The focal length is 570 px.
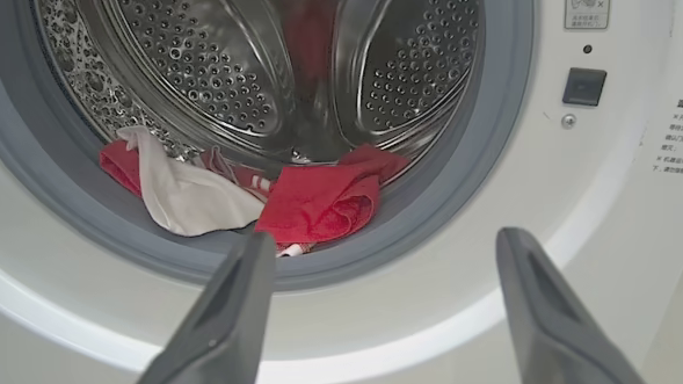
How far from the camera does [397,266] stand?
0.406 metres

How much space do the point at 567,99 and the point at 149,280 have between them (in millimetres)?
316

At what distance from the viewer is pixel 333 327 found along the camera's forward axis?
1.434 ft

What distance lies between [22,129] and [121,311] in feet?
0.495

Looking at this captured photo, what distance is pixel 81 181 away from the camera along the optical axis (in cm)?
39.0

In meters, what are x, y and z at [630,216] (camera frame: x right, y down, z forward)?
(0.190, 0.016, 0.362)

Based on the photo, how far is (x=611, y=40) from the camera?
313 mm

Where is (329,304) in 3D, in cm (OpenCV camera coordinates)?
(-0.8, 8.4, 42.4)

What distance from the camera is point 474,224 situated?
0.384 meters

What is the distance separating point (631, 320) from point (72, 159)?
1.331ft

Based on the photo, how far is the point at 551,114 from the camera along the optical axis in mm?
343

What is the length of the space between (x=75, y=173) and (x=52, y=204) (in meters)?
0.026

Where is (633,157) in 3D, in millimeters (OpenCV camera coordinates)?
(182, -22, 341)

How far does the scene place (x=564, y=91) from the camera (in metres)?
0.334

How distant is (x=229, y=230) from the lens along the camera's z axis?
41.4cm

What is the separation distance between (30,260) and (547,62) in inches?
14.81

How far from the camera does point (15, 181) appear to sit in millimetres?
384

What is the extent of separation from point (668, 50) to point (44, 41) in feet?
1.316
